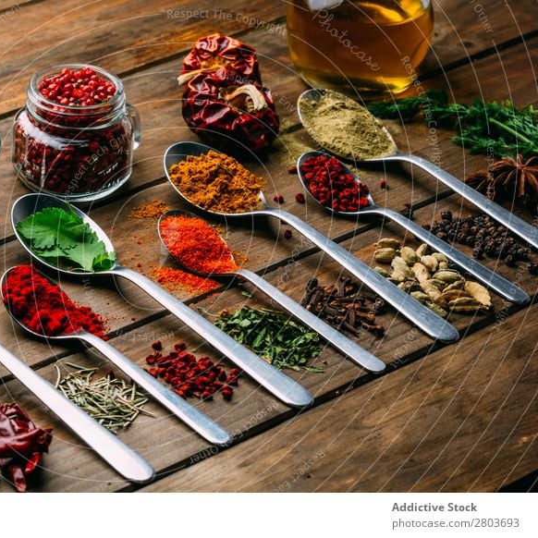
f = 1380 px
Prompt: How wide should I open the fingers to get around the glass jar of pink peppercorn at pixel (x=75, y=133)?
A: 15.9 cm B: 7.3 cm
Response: B

